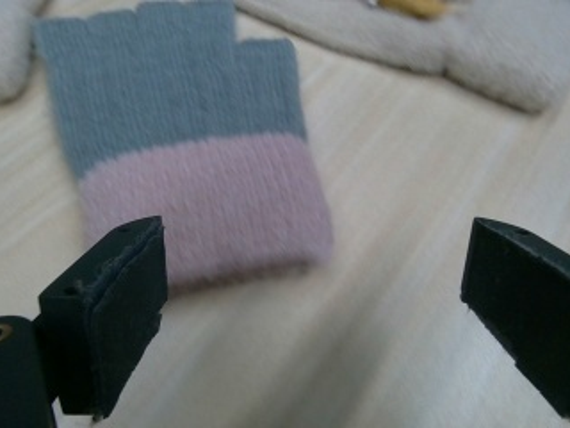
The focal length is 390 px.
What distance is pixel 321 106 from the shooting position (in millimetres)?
175

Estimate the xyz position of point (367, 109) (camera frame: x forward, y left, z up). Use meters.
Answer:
(0.176, -0.038, 0.047)

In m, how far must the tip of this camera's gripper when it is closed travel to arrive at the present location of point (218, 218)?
0.034

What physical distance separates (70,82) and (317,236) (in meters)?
0.125

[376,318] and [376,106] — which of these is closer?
[376,318]

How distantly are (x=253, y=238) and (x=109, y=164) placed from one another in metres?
0.059

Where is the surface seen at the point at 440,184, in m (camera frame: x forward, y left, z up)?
(0.159, -0.064, 0.012)

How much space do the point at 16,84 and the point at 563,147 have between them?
0.244m

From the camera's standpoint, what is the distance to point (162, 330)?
0.127 m

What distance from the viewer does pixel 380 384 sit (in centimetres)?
12.3

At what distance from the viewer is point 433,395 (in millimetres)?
123

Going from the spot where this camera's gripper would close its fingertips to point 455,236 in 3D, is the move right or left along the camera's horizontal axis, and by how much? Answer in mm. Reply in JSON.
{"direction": "right", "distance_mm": 57}

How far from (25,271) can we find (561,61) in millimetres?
235

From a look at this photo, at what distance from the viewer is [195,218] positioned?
0.126m

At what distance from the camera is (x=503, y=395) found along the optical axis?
0.124 meters

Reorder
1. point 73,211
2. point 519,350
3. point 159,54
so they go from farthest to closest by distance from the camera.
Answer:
point 159,54 → point 73,211 → point 519,350

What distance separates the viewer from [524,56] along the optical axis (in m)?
0.174

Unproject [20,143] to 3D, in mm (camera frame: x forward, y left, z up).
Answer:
(157, 109, 29)

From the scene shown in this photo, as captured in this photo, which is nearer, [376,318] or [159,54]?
[376,318]

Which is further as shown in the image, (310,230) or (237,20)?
(237,20)

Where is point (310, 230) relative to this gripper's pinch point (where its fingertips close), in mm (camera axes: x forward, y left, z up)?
(13, 0, 2)

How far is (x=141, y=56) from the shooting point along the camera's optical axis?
0.566 ft

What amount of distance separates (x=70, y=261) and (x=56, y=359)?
0.275 ft

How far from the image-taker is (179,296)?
13.2 centimetres

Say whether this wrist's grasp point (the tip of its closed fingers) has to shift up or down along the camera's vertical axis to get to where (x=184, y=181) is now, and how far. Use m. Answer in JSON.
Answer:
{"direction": "up", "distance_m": 0.019}

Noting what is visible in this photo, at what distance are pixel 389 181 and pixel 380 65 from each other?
0.067m

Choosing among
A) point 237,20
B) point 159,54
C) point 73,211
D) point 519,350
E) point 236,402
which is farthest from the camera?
point 237,20
